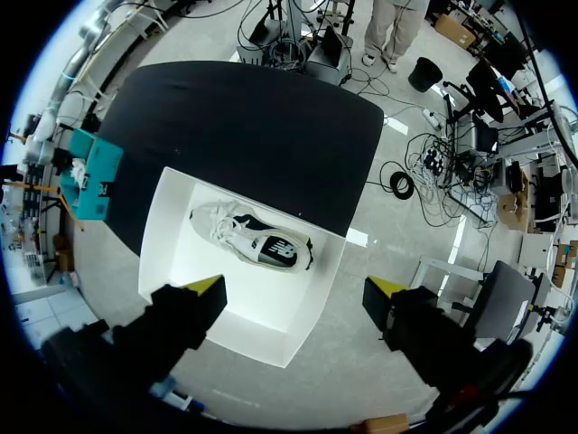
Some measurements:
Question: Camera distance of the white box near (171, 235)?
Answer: ~16.3 inches

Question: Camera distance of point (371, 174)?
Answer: ~47.2 inches

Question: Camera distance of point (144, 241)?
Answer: ~12.4 inches

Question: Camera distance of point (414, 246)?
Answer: ~46.3 inches

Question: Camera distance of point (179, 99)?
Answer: ~18.4 inches

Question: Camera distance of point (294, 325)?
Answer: ~15.8 inches

